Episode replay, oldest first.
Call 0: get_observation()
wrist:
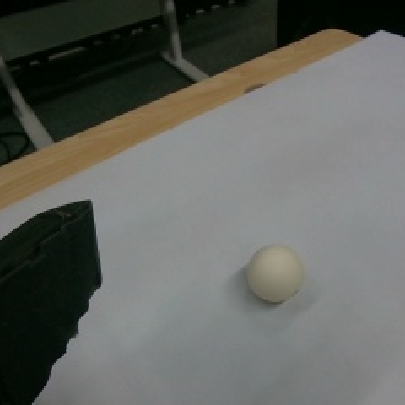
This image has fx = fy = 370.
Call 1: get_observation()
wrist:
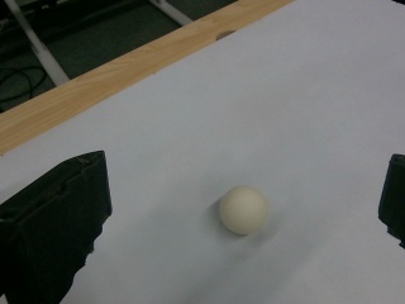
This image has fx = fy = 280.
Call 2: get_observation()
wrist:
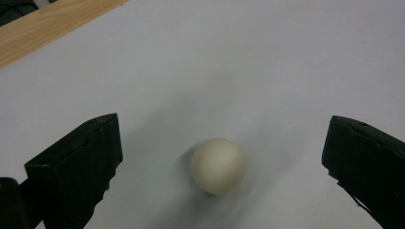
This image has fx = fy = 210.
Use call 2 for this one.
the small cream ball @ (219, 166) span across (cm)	3.8
